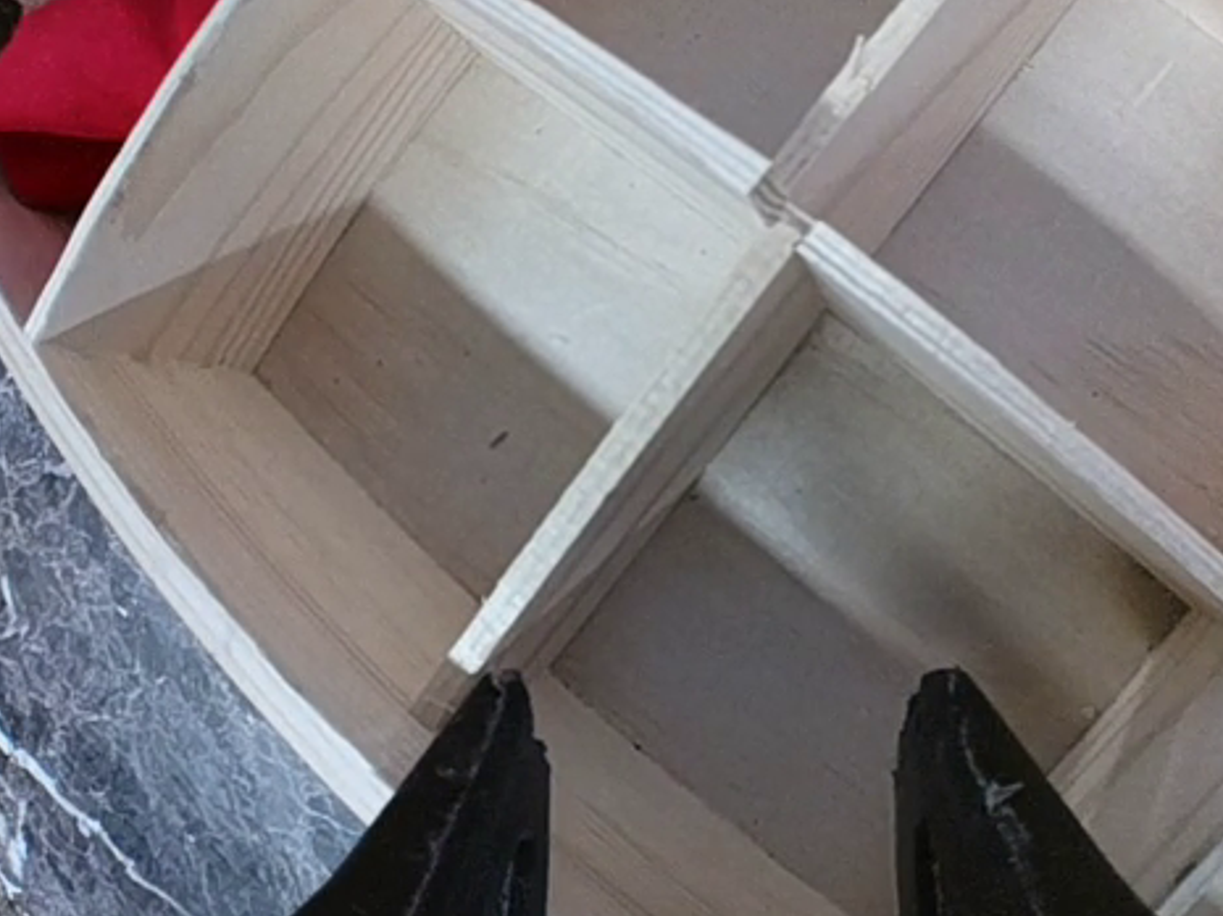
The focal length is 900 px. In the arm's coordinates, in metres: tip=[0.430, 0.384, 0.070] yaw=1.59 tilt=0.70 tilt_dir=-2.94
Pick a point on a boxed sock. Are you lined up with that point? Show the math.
Boxed sock: pixel (117, 11)
Going straight down, the gripper lands at: (784, 636)
Error right in the picture ~ -0.097 m
Error up in the picture ~ 0.095 m
Picture right, in the arm's axes = (cos(yaw), sin(yaw)) = (cos(1.59), sin(1.59)) = (-0.019, 1.000)
Picture up, in the arm's axes = (-sin(yaw), cos(yaw)) = (-1.000, -0.019)
Move = error right * picture right + error up * picture up = -0.097 * (-0.019, 1.000) + 0.095 * (-1.000, -0.019) = (-0.093, -0.099) m
New position = tip + move = (0.430, 0.384) + (-0.093, -0.099) = (0.337, 0.285) m
Distance to move = sqrt((-0.093)**2 + (-0.099)**2) = 0.136 m
Lined up (within 0.02 m)? 0.136 >= 0.02, so no
